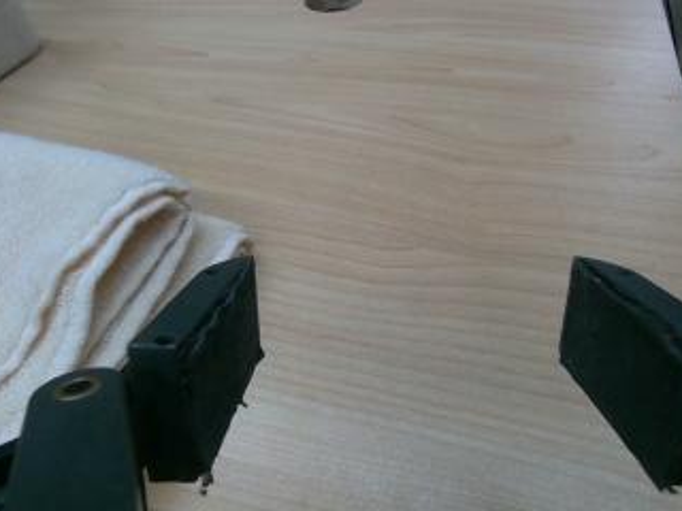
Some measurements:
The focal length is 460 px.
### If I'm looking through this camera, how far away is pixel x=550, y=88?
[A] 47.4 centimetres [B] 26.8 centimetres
[B] 26.8 centimetres

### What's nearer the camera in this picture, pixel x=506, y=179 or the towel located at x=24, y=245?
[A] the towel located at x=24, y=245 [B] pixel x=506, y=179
[A] the towel located at x=24, y=245

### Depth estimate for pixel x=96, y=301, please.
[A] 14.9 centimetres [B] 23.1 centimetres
[A] 14.9 centimetres

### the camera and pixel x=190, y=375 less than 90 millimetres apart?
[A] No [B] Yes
[B] Yes

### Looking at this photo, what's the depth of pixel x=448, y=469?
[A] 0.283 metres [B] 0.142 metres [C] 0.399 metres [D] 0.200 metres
[B] 0.142 metres

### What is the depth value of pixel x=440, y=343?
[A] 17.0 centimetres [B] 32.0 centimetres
[A] 17.0 centimetres

